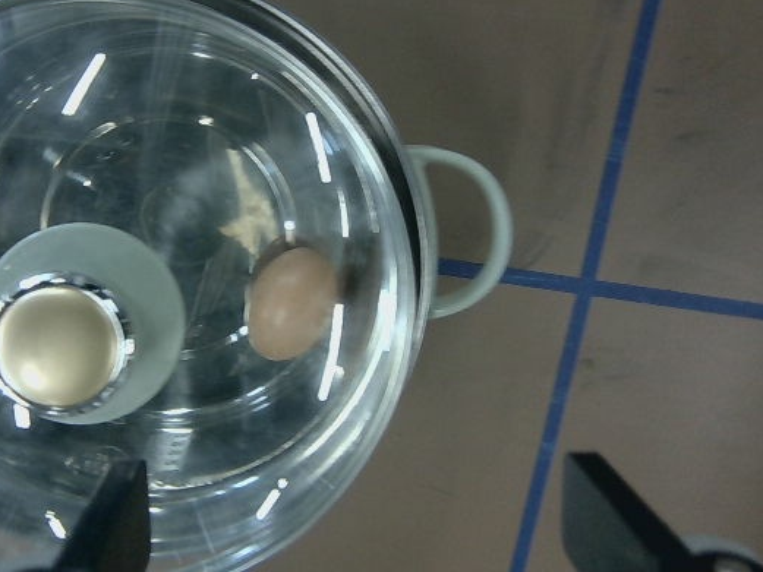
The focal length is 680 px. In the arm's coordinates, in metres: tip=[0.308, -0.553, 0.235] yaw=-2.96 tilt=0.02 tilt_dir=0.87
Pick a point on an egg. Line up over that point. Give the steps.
Egg: pixel (293, 293)
Spot straight below the gripper: (331, 312)
Error right in the image ≈ -0.018 m
Error up in the image ≈ 0.009 m
Image right, in the arm's axes = (cos(yaw), sin(yaw)) = (cos(-2.96), sin(-2.96)) = (-0.984, -0.181)
Image up, in the arm's axes = (-sin(yaw), cos(yaw)) = (0.181, -0.984)
Move = error right · image right + error up · image up = -0.018 · (-0.984, -0.181) + 0.009 · (0.181, -0.984) = (0.019, -0.006) m
Target = tip + move = (0.308, -0.553) + (0.019, -0.006) = (0.327, -0.559) m
Distance to move = √(0.019² + (-0.006)²) = 0.01992 m
Lined up to begin with (within 0.02 m)? 0.01992 < 0.02, so yes
